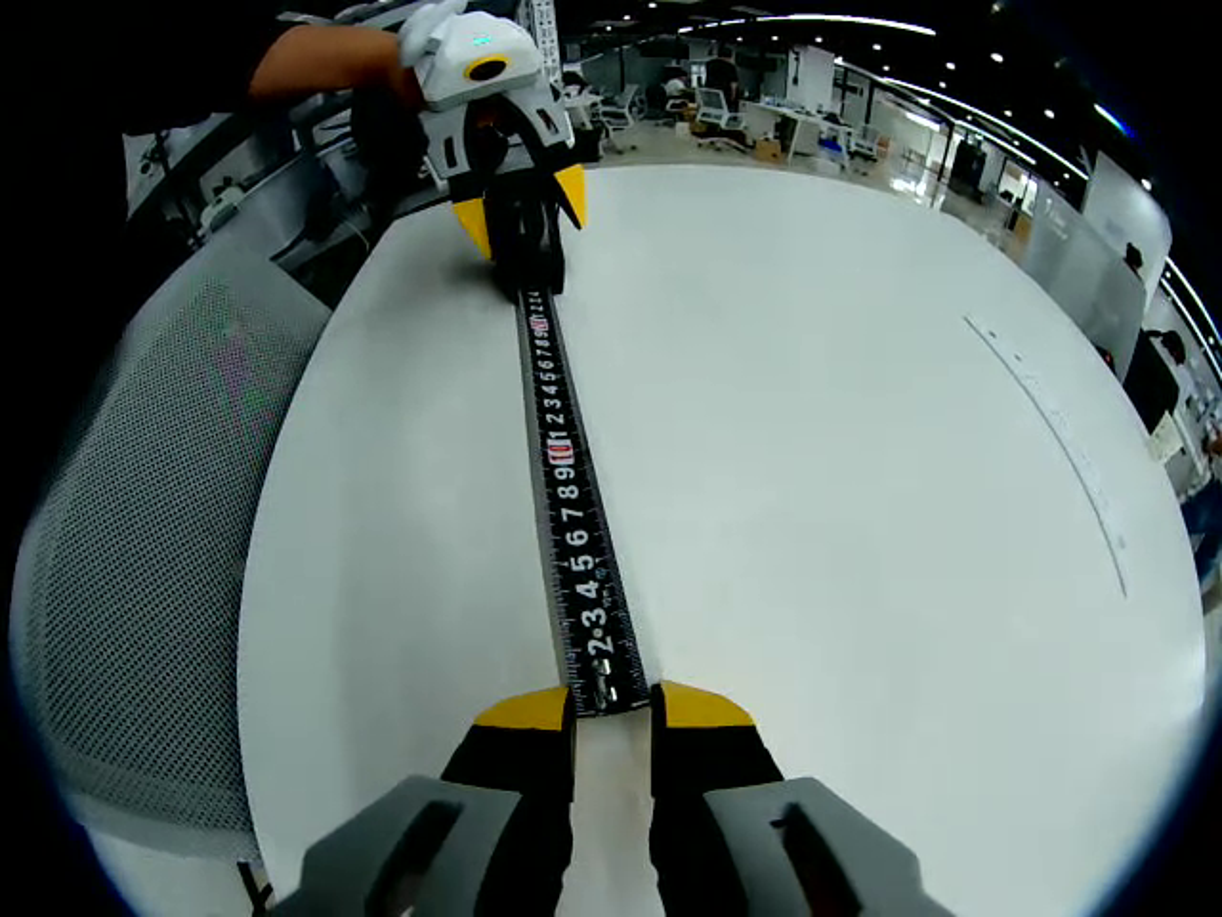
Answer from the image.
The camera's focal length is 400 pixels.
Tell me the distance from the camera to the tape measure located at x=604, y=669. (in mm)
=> 117 mm.
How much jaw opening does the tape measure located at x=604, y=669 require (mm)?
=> 24 mm.
